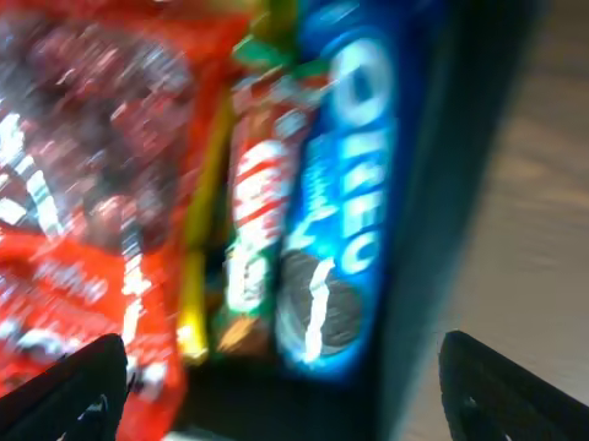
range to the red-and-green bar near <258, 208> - 16.5 centimeters
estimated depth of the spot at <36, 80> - 11.9 centimeters
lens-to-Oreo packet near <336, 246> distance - 16.1 centimeters
